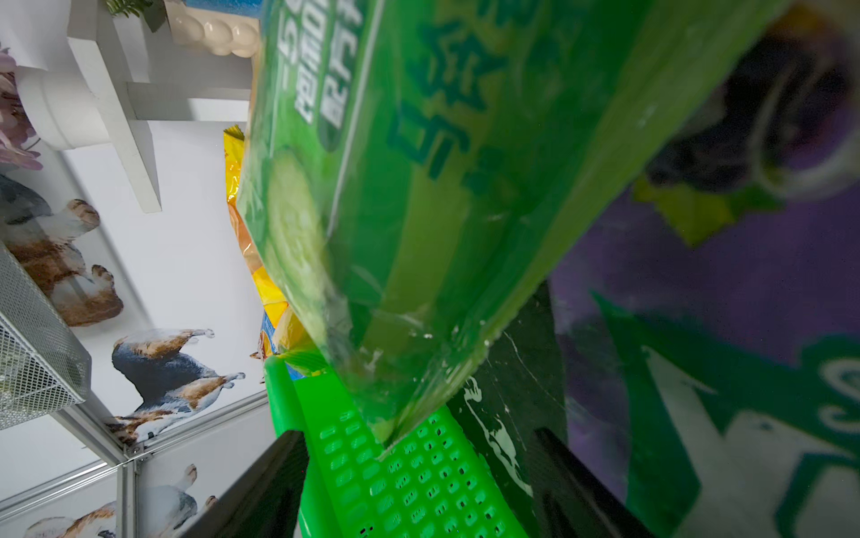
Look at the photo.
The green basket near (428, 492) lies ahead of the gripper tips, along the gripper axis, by 0.033 meters.
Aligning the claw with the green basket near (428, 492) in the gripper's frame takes 0.005 meters to the right and 0.082 meters down.
